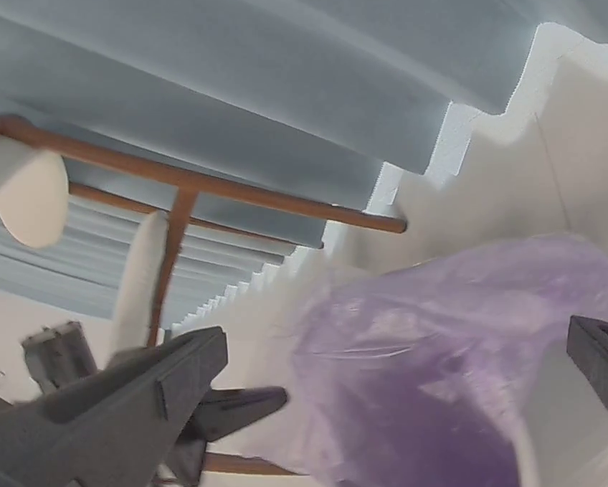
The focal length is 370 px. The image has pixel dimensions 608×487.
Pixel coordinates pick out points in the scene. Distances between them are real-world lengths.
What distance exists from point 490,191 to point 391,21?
0.891ft

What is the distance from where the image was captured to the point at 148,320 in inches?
19.27

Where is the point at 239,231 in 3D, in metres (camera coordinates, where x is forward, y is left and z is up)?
(0.890, 0.150, 0.026)

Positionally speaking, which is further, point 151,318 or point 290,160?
point 290,160

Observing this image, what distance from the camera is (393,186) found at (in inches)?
27.96

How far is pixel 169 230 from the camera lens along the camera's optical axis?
58.1 centimetres

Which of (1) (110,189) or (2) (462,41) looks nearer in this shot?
(2) (462,41)

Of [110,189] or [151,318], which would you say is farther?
[110,189]

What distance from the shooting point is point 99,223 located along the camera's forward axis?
3.234 ft

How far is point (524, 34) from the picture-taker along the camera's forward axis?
389 millimetres

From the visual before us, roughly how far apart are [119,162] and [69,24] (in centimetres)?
19.4

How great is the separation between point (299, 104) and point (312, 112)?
0.076 ft

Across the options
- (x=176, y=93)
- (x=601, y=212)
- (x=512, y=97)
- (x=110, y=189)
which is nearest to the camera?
(x=601, y=212)

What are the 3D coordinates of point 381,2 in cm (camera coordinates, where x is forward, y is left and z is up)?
(34.5, -7.6, 26.2)

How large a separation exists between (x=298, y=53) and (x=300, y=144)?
20.0cm

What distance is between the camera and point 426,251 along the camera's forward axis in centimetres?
59.7

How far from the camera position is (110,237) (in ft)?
3.525

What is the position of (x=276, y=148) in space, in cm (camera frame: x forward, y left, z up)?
(64.2, 5.1, 16.3)

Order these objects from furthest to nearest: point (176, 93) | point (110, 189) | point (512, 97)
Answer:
point (110, 189) > point (176, 93) > point (512, 97)

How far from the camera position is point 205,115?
591 millimetres

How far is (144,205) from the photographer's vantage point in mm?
795

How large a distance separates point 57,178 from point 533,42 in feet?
2.743

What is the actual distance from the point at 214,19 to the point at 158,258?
12.73 inches
